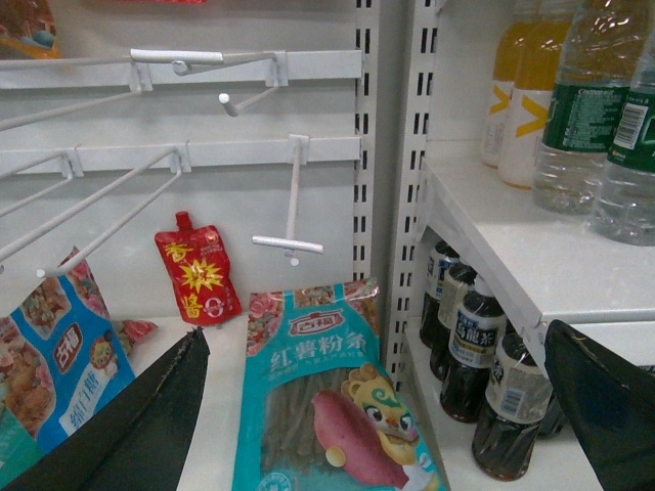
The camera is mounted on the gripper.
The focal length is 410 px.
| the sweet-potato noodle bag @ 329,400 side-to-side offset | 1.4 centimetres to the left |
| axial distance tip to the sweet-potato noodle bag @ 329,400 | 22.2 centimetres |
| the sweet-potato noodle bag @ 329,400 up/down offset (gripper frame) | 28.3 centimetres down |
